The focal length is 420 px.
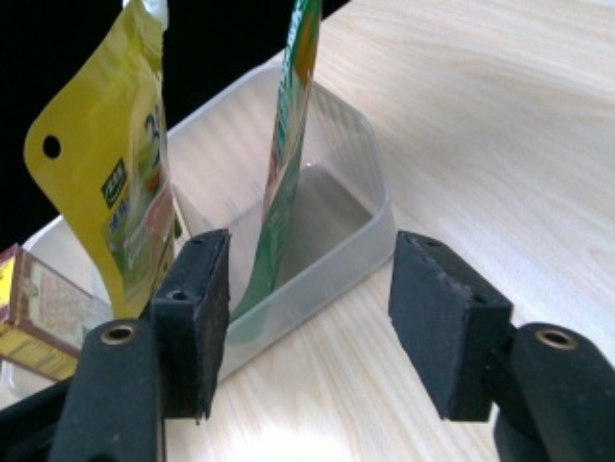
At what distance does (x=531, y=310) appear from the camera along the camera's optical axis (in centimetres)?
22.0

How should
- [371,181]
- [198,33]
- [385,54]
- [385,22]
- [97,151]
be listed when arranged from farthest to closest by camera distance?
[198,33] → [385,22] → [385,54] → [371,181] → [97,151]

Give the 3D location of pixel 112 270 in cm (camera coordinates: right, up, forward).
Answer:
(-9.1, -1.8, 18.8)

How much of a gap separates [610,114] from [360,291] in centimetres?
18.6

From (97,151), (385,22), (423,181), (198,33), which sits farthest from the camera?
(198,33)

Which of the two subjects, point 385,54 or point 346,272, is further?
point 385,54

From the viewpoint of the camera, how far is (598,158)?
25.5cm

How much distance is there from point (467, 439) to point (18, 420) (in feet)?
0.637

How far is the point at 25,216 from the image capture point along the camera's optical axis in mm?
939

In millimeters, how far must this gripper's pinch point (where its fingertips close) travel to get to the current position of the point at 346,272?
136

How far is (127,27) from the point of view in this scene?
0.172 metres

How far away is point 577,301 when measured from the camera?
0.215 meters

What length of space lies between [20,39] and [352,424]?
866 millimetres

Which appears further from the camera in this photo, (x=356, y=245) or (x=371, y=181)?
(x=371, y=181)

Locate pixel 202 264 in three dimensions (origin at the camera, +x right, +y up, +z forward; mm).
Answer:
(-21, -7, 83)

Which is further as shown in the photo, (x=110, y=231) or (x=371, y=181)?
(x=371, y=181)

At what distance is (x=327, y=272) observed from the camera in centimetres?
23.3

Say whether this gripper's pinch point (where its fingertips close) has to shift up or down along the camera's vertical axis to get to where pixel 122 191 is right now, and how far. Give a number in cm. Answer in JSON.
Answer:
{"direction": "up", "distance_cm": 2.4}

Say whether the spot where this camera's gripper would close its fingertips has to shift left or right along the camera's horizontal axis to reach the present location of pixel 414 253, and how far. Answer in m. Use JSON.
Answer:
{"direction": "right", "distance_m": 0.024}

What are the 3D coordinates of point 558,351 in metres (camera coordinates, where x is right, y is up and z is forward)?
(0.038, -0.018, 0.067)

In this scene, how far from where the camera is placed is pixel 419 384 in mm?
220

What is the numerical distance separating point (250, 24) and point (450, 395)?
2.875 ft

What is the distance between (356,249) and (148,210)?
112mm

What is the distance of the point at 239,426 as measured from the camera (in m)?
0.244

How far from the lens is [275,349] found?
0.265m

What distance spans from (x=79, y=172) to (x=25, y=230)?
100.2cm

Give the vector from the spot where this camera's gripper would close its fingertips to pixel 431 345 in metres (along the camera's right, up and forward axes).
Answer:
(0.026, -0.016, -0.028)
